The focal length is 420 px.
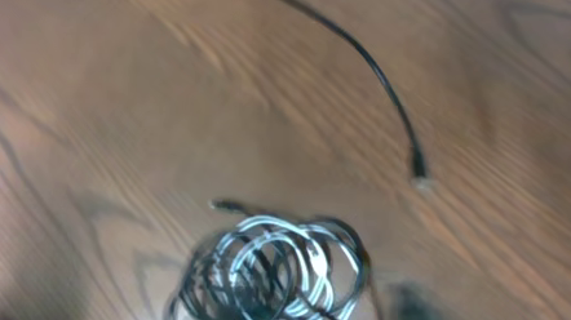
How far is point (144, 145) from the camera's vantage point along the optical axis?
1.618ft

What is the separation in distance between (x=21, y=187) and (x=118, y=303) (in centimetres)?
19.2

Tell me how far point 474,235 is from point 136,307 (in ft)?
1.16

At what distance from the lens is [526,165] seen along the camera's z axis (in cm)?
39.8

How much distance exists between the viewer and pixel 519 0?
1.456ft

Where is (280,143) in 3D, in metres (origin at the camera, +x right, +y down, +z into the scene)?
(-0.004, -0.017, 0.458)

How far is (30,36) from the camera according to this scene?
0.57 metres

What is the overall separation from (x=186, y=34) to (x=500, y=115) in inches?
14.62

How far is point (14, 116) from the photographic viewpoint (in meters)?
0.54

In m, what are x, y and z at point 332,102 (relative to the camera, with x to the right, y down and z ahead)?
(0.052, -0.063, 0.458)

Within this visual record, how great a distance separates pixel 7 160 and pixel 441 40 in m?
0.53

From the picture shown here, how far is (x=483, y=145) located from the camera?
0.41m

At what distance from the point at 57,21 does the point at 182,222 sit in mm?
330

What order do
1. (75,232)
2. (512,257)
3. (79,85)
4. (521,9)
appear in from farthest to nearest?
(79,85) → (75,232) → (521,9) → (512,257)

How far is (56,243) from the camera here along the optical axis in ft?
1.59

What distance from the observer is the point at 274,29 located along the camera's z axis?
1.633 feet

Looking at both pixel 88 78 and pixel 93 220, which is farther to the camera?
pixel 88 78

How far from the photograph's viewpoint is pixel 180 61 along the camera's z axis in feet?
1.68

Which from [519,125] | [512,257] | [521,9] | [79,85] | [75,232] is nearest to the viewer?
[512,257]

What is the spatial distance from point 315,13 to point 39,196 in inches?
15.27

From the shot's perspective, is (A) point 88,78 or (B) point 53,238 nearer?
(B) point 53,238

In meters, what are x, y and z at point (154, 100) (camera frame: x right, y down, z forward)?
(-0.153, -0.070, 0.506)

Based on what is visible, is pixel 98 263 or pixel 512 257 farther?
pixel 98 263
